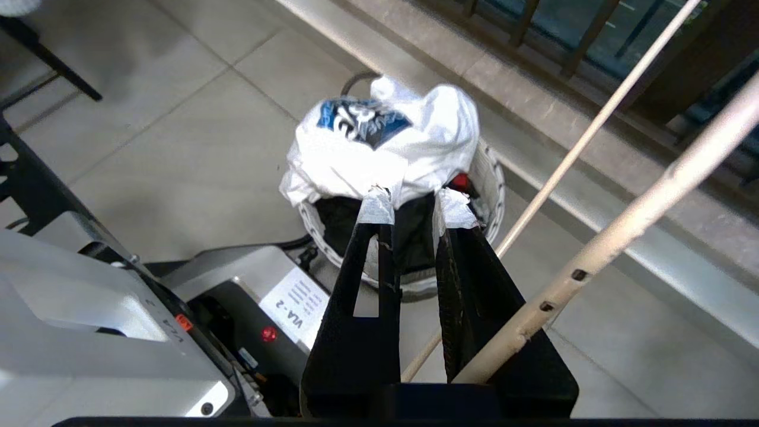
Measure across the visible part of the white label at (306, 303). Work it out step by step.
Physical size ≈ 9.6 cm
Edges: (281, 328), (321, 289)
Size in pixels = sqrt((321 - 281)^2 + (328 - 289)^2) = 56 px
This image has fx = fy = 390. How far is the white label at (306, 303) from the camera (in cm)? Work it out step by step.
Distance from the camera = focal length * physical size / size in pixels = 390 * 9.6 / 56 = 66.9 cm
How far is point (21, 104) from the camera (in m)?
1.162
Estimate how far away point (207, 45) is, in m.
1.244
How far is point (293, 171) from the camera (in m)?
0.679
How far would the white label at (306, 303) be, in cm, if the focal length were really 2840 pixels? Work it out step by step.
Distance from the camera = focal length * physical size / size in pixels = 2840 * 9.6 / 56 = 486.9 cm
